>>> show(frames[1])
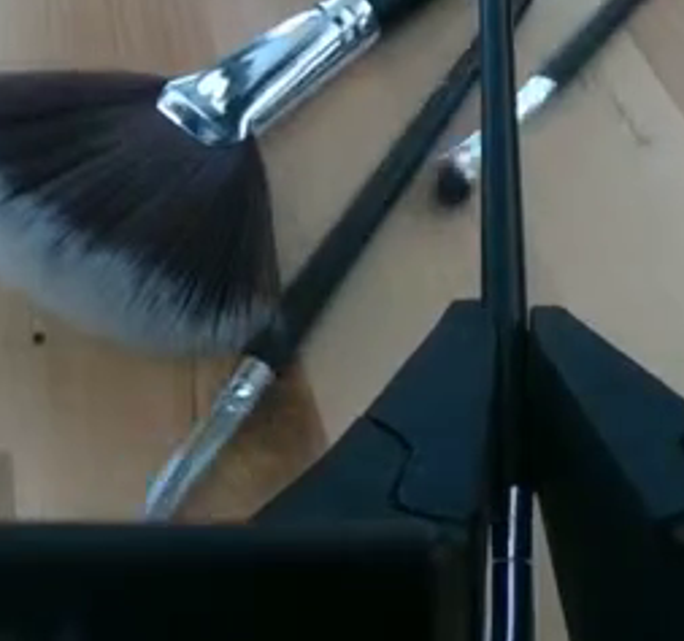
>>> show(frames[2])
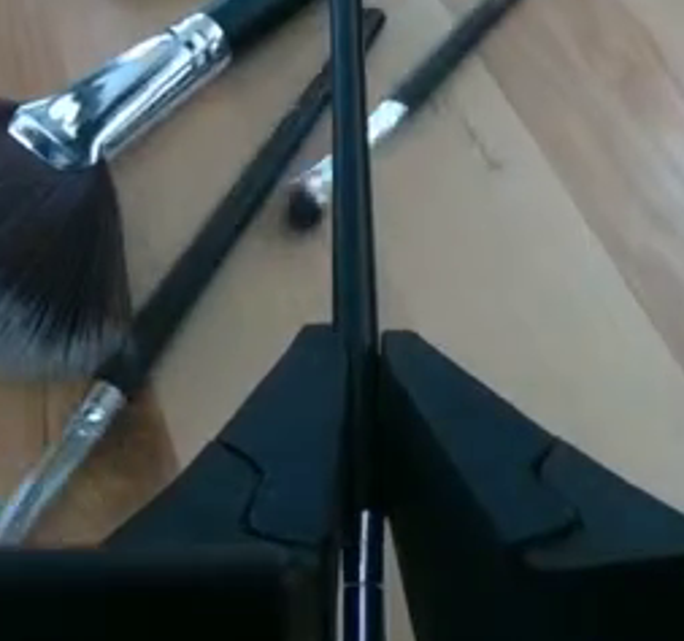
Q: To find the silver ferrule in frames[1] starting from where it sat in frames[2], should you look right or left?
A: right
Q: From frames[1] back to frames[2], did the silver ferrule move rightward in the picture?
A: no
